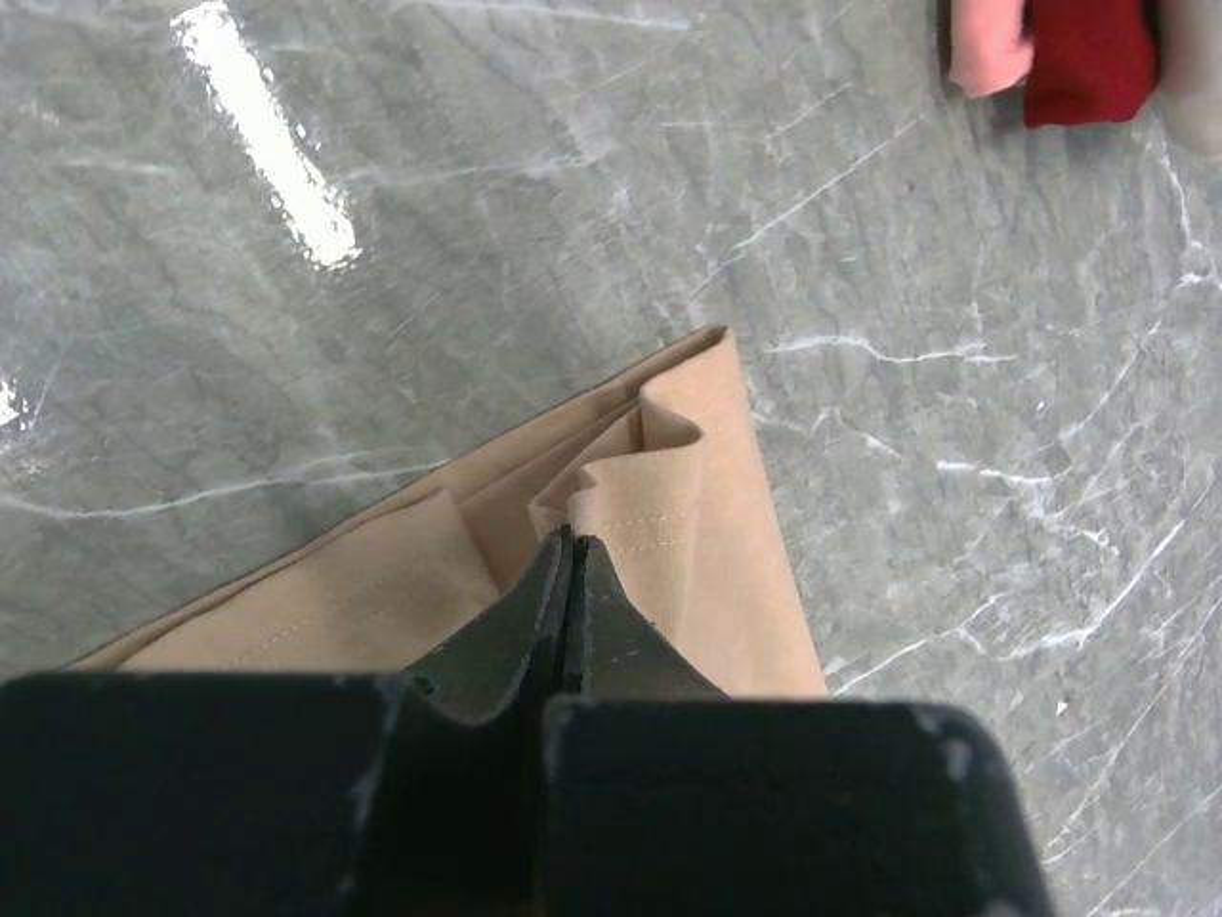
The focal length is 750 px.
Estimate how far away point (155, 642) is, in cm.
16.7
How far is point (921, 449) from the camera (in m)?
0.284
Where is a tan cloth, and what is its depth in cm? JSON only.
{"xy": [451, 530], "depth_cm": 19.5}
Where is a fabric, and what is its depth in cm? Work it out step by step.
Pixel: (1096, 56)
Edges: (1033, 63), (1156, 63)
Size in the image = 1156 - 1033 = 123 px
True size ≈ 3.5 cm
Distance = focal length · true size / size in the image = 750 · 3.5 / 123 = 21.3 cm
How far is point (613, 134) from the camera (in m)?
0.193
